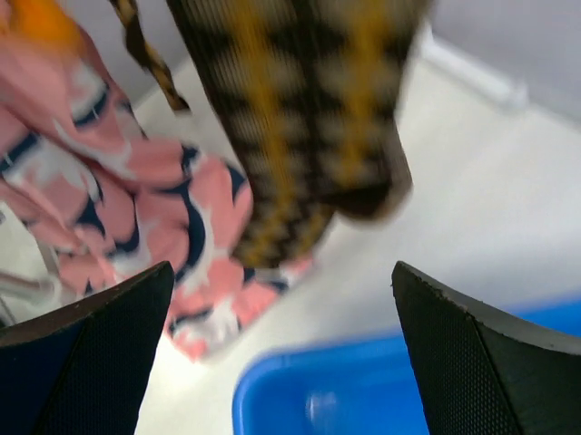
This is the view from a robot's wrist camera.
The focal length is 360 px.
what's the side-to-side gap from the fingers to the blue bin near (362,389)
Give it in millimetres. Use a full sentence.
Centering the tool tip on the blue bin near (362,389) calls for a sideways translation of 83 mm right.
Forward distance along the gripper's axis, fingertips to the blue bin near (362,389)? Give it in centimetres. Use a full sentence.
The remaining forward travel before the fingers are even with the blue bin near (362,389) is 2.6 cm.
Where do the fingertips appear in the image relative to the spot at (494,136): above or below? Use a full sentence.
The fingertips appear below the spot at (494,136) in the image.
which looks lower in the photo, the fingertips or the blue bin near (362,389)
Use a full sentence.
In the photo, the blue bin near (362,389) appears lower than the fingertips.
